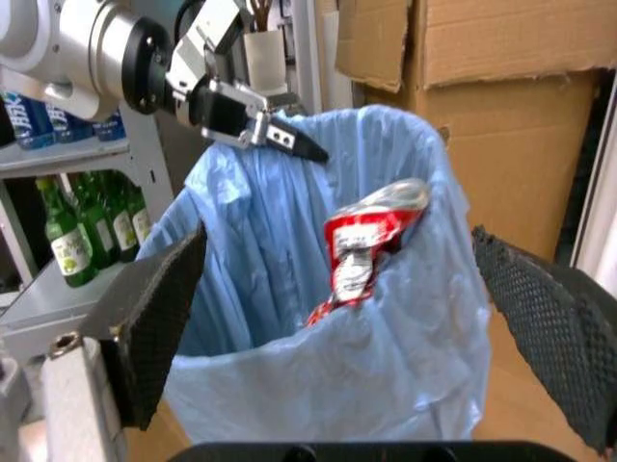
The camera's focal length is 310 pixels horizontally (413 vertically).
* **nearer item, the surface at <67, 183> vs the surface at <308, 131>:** the surface at <308, 131>
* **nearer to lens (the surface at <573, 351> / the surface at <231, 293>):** the surface at <573, 351>
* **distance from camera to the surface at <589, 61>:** 54.4 centimeters
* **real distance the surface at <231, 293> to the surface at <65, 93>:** 22.6 centimeters
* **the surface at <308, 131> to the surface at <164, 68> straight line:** 14.0 centimeters
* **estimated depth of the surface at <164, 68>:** 28.3 centimeters
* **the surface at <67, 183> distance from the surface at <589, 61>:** 116.6 centimeters
